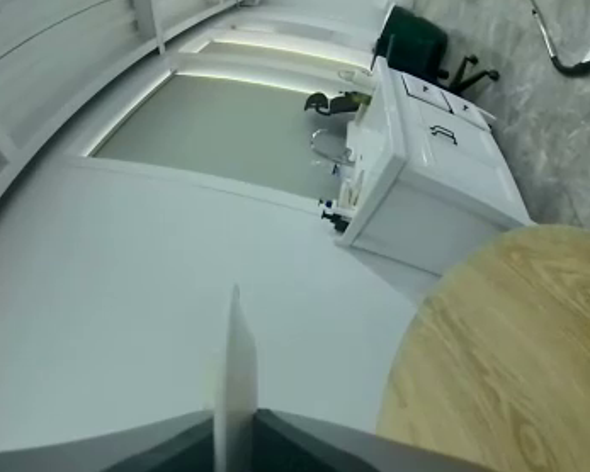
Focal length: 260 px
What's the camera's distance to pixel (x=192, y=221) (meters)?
About 1.124 meters
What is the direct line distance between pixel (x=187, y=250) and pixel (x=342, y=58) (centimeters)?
About 316.1 centimeters
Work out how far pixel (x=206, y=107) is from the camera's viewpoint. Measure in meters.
About 1.972 meters
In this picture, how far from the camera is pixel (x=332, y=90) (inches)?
About 92.7 inches
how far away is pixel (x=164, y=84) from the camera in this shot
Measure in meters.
About 2.196 meters
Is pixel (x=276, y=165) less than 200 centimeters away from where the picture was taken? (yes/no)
Yes
